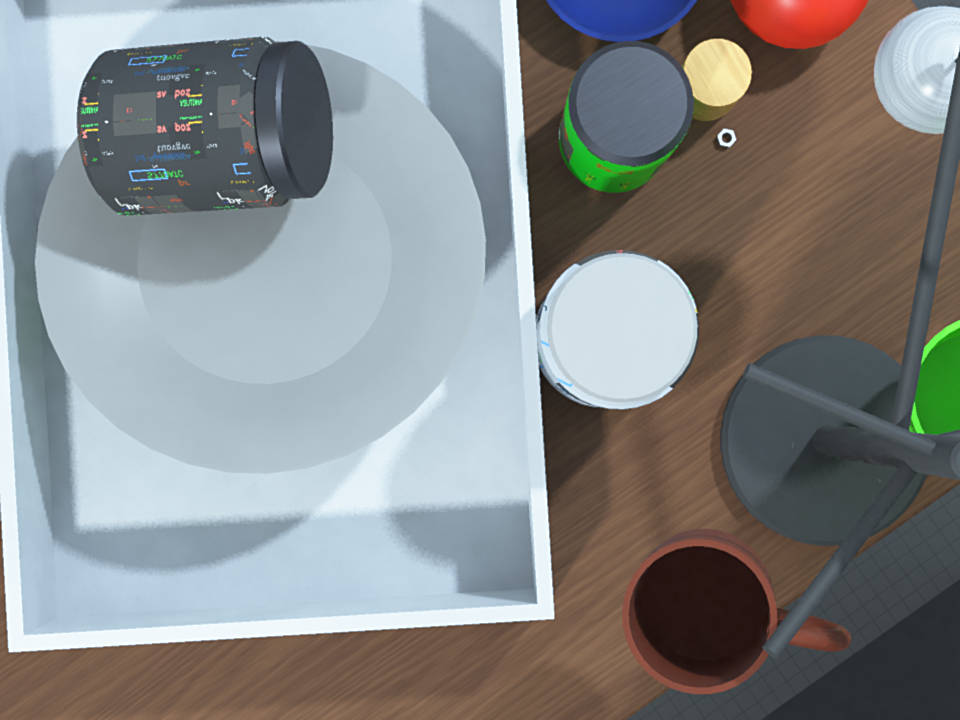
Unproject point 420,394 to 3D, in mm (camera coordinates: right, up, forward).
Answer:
(-32, -19, 883)

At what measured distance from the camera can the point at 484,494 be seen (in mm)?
964

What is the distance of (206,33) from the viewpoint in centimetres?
97.1

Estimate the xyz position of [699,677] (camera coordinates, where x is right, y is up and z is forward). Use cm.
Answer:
(10.4, -15.1, 77.1)

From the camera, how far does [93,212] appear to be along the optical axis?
91.0 centimetres

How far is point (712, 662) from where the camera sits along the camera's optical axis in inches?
32.39

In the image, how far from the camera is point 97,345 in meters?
0.89

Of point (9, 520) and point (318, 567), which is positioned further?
point (318, 567)

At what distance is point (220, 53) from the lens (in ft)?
2.73

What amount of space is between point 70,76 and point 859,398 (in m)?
0.51

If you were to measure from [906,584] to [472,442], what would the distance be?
1.09m

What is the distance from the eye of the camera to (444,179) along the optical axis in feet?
2.99

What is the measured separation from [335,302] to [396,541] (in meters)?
0.15

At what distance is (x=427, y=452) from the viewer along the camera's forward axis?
3.165ft

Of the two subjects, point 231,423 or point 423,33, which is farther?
point 423,33

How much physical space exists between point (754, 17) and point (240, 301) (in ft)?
1.09
